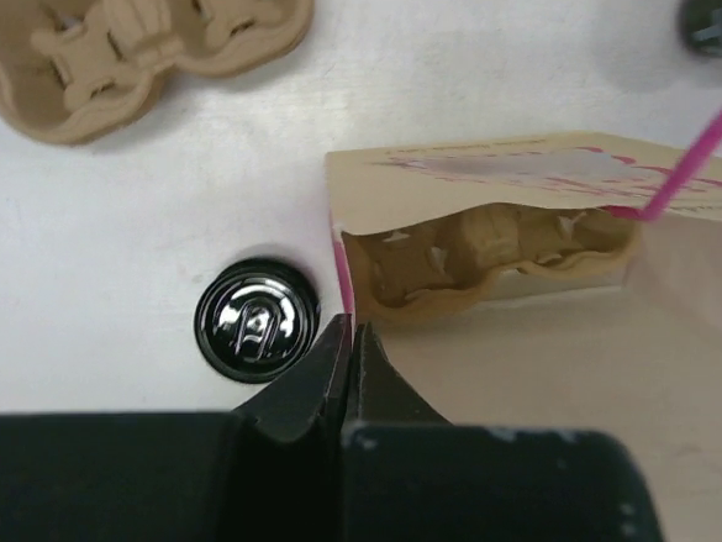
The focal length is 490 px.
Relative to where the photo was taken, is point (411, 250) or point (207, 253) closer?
point (411, 250)

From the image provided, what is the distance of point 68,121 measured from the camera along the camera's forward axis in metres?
0.311

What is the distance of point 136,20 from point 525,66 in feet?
0.911

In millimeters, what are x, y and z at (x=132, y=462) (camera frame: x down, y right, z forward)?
(12, -15, 32)

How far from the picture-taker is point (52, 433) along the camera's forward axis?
33 mm

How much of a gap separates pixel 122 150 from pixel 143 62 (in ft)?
0.282

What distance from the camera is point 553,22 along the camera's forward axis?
370 millimetres

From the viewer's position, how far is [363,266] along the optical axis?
334mm

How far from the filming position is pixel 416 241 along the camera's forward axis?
0.355m

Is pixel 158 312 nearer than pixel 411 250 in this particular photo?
No

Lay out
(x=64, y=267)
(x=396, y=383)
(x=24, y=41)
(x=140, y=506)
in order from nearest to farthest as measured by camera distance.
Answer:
(x=140, y=506) < (x=396, y=383) < (x=24, y=41) < (x=64, y=267)

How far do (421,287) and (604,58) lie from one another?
236 mm

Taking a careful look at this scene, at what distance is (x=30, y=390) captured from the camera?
408 millimetres

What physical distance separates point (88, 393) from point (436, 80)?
0.385m

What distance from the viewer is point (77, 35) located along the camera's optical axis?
331mm

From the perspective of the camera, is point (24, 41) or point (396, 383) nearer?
point (396, 383)

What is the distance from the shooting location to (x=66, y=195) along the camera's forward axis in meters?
0.374

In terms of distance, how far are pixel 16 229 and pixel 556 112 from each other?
1.424 ft

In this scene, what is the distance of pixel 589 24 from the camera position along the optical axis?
372 mm

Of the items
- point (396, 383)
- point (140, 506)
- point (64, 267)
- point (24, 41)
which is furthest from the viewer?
point (64, 267)

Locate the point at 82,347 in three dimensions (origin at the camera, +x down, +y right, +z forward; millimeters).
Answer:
(63, -231, 403)

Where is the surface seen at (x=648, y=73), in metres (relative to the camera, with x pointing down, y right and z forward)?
(-0.160, 0.233, 0.384)

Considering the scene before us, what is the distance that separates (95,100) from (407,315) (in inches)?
9.61
